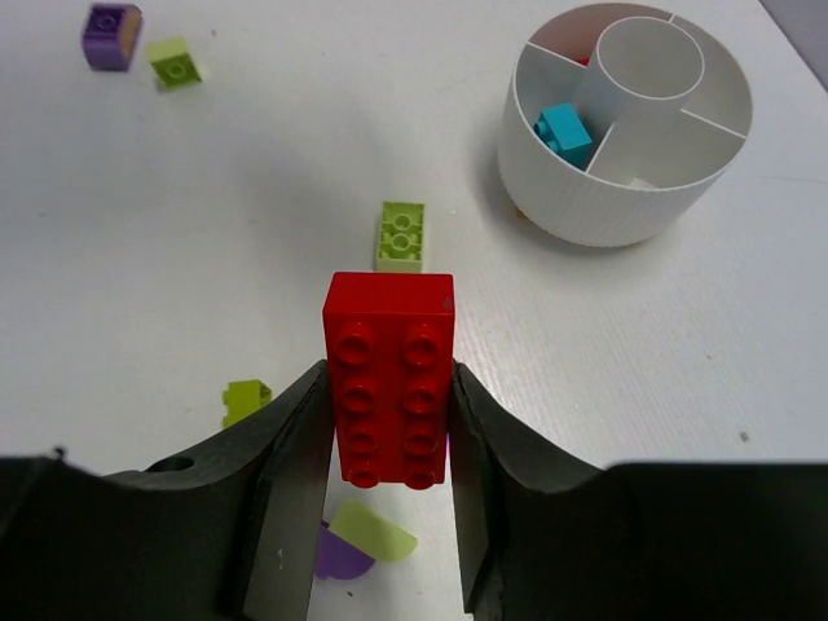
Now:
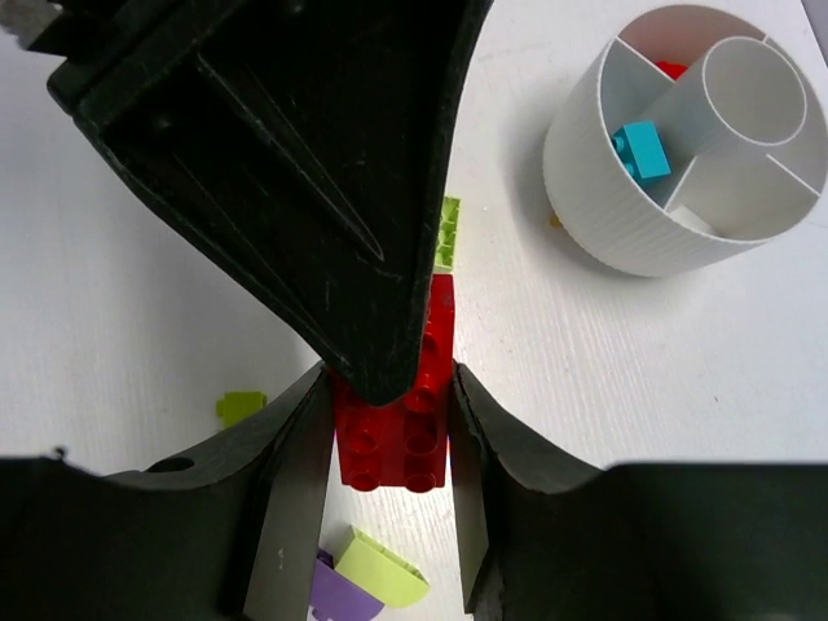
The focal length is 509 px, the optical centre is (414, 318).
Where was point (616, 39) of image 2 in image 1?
[527, 43]
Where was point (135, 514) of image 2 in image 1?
on the gripper
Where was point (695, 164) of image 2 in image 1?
[613, 131]
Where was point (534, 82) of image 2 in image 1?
[491, 101]
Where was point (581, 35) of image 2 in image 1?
hidden
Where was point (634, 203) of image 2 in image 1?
[560, 173]
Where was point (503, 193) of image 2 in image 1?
[470, 197]
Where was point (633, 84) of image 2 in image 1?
[553, 78]
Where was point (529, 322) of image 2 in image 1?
[505, 305]
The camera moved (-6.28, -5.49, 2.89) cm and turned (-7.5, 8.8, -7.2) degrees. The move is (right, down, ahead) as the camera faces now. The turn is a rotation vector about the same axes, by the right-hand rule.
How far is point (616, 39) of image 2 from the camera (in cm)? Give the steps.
Same point in image 1: (527, 43)
Lens distortion: small
Without the rotation = (527, 43) rotated by (7.5, -8.8, 7.2) degrees = (492, -28)
Shift in x = 492 − 616 = -124 px
Pixels from centre = 492 − 414 = 78 px
Depth = (focal length × move right − pixels from centre × move ahead) / shift = (509 × (-6.28) − 78 × 2.89) / (-124) = (-3196.52 − 225.42) / (-124) = -3421.94 / (-124) = 27.6 cm
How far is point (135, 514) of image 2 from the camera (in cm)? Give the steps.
Same point in image 1: it moves with the camera, so can't triangulate
Depth by eye ≈ 4.6 cm
